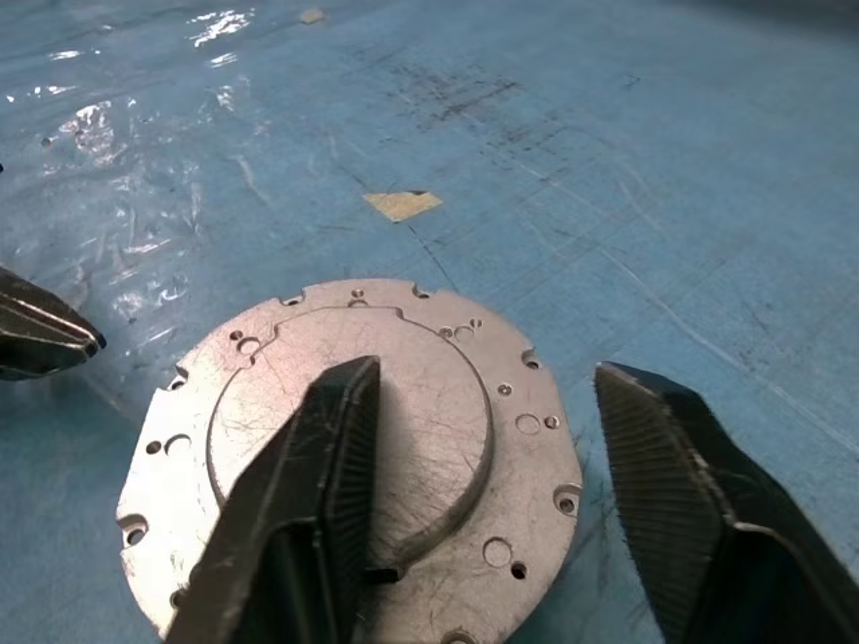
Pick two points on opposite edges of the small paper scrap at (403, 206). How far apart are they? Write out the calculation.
Real size ≈ 2.8 cm
Endpoints: (375, 208), (440, 204)
Apparent size = sqrt((440 - 375)^2 + (208 - 204)^2) = 65 px
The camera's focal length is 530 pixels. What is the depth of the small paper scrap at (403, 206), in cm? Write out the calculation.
Distance = focal length * real size / apparent size = 530 * 2.8 / 65 = 22.8 cm
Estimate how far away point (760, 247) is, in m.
0.197
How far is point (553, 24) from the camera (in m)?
0.354
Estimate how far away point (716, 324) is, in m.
0.176
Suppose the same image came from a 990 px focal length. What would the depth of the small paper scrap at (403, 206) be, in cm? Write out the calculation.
Distance = focal length * real size / apparent size = 990 * 2.8 / 65 = 42.6 cm
